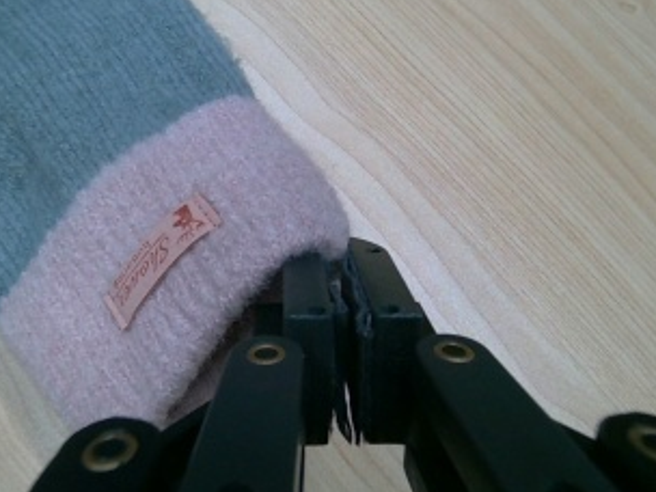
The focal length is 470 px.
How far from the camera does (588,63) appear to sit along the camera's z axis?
0.737 feet

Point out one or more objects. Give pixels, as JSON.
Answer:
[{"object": "small sewn label", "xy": [162, 262]}]

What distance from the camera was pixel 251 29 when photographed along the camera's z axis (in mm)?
192

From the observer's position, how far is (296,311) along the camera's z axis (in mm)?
74

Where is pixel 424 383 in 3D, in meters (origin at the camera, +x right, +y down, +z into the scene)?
(0.013, 0.019, 0.066)

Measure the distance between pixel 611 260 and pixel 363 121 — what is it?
0.369ft

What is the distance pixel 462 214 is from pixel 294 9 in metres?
0.11

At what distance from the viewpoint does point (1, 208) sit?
101mm

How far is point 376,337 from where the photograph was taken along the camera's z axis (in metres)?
0.07

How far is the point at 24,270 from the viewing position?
0.317ft

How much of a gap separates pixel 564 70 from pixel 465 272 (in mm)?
115

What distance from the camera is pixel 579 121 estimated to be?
212mm

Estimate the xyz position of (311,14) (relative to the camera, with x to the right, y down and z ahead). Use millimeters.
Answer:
(-7, -100, 201)

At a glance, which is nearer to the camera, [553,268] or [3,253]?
[3,253]

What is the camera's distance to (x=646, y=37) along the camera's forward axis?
0.780ft

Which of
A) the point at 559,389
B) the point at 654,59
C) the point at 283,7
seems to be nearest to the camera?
the point at 559,389

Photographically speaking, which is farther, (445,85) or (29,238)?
(445,85)

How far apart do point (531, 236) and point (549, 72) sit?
3.26 inches
